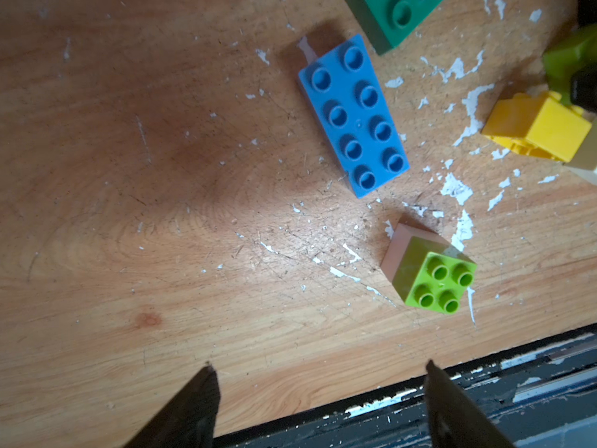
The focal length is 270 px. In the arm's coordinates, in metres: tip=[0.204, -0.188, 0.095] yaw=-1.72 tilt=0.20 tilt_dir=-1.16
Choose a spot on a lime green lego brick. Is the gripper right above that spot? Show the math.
Lime green lego brick: pixel (432, 281)
Going straight down, the gripper lands at: (296, 265)
Error right in the picture ≈ 0.070 m
Error up in the picture ≈ 0.006 m (measured in the arm's xy plane; from this camera angle, the point appears below the landing spot)
Picture right, in the arm's axes = (cos(yaw), sin(yaw)) = (cos(-1.72), sin(-1.72)) = (-0.149, -0.989)
Picture up, in the arm's axes = (-sin(yaw), cos(yaw)) = (0.989, -0.149)
Move = error right × picture right + error up × picture up = 0.070 × (-0.149, -0.989) + 0.006 × (0.989, -0.149) = (-0.004, -0.070) m
New position = tip + move = (0.204, -0.188) + (-0.004, -0.070) = (0.200, -0.258) m
Distance to move = √((-0.004)² + (-0.070)²) = 0.070 m
Lined up (within 0.02 m)? 0.070 ≥ 0.02, so no
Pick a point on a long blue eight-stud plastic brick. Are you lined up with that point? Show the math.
Long blue eight-stud plastic brick: pixel (340, 82)
Going straight down, the gripper lands at: (296, 265)
Error right in the picture ≈ 0.021 m
Error up in the picture ≈ 0.096 m
Picture right, in the arm's axes = (cos(yaw), sin(yaw)) = (cos(-1.72), sin(-1.72)) = (-0.149, -0.989)
Picture up, in the arm's axes = (-sin(yaw), cos(yaw)) = (0.989, -0.149)
Move = error right × picture right + error up × picture up = 0.021 × (-0.149, -0.989) + 0.096 × (0.989, -0.149) = (0.092, -0.035) m
New position = tip + move = (0.204, -0.188) + (0.092, -0.035) = (0.296, -0.223) m
Distance to move = √(0.092² + (-0.035)²) = 0.098 m
Lined up (within 0.02 m)? 0.098 ≥ 0.02, so no
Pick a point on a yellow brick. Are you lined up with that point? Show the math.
Yellow brick: pixel (540, 129)
Going straight down, the gripper lands at: (296, 265)
Error right in the picture ≈ 0.116 m
Error up in the picture ≈ 0.078 m
Picture right, in the arm's axes = (cos(yaw), sin(yaw)) = (cos(-1.72), sin(-1.72)) = (-0.149, -0.989)
Picture up, in the arm's axes = (-sin(yaw), cos(yaw)) = (0.989, -0.149)
Move = error right × picture right + error up × picture up = 0.116 × (-0.149, -0.989) + 0.078 × (0.989, -0.149) = (0.060, -0.126) m
New position = tip + move = (0.204, -0.188) + (0.060, -0.126) = (0.264, -0.314) m
Distance to move = √(0.060² + (-0.126)²) = 0.140 m
Lined up (within 0.02 m)? 0.140 ≥ 0.02, so no
